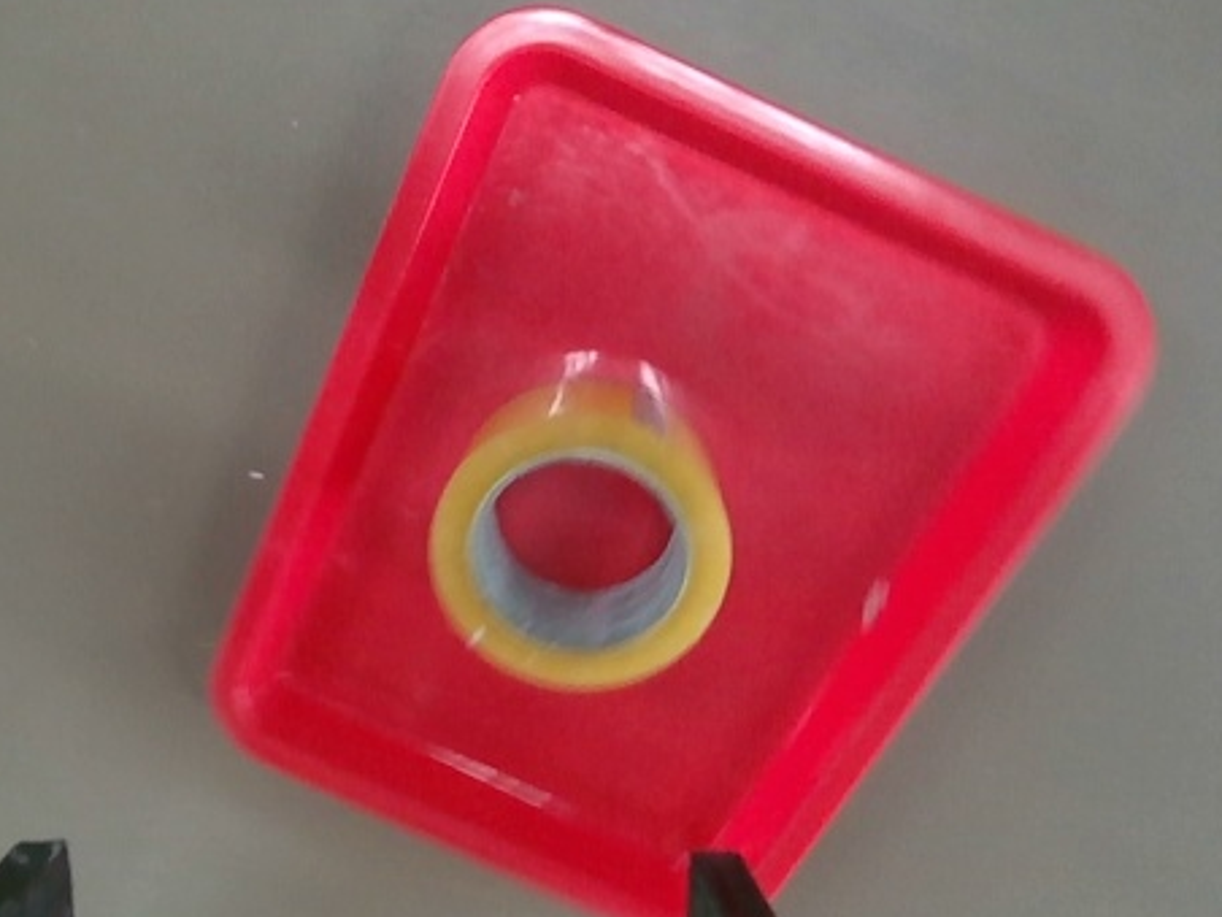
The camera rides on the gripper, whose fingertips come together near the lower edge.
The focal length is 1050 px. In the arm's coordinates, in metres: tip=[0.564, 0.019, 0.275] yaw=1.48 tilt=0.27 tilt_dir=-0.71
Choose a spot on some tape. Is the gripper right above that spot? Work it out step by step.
Tape: pixel (574, 639)
Going straight down, the gripper lands at: (519, 455)
Error right in the image ≈ 0.021 m
Error up in the image ≈ -0.079 m
Image right, in the arm's axes = (cos(yaw), sin(yaw)) = (cos(1.48), sin(1.48)) = (0.091, 0.996)
Image up, in the arm's axes = (-sin(yaw), cos(yaw)) = (-0.996, 0.091)
Move = error right · image right + error up · image up = 0.021 · (0.091, 0.996) + (-0.079) · (-0.996, 0.091) = (0.081, 0.014) m
New position = tip + move = (0.564, 0.019) + (0.081, 0.014) = (0.645, 0.033) m
Distance to move = √(0.081² + 0.014²) = 0.082 m
Lined up (within 0.02 m)? 0.082 ≥ 0.02, so no
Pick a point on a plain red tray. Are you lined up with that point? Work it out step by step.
Plain red tray: pixel (904, 366)
Going straight down, the gripper lands at: (519, 455)
Error right in the image ≈ 0.141 m
Error up in the image ≈ 0.024 m
Image right, in the arm's axes = (cos(yaw), sin(yaw)) = (cos(1.48), sin(1.48)) = (0.091, 0.996)
Image up, in the arm's axes = (-sin(yaw), cos(yaw)) = (-0.996, 0.091)
Move = error right · image right + error up · image up = 0.141 · (0.091, 0.996) + 0.024 · (-0.996, 0.091) = (-0.011, 0.143) m
New position = tip + move = (0.564, 0.019) + (-0.011, 0.143) = (0.553, 0.162) m
Distance to move = √((-0.011)² + 0.143²) = 0.143 m
Lined up (within 0.02 m)? 0.143 ≥ 0.02, so no
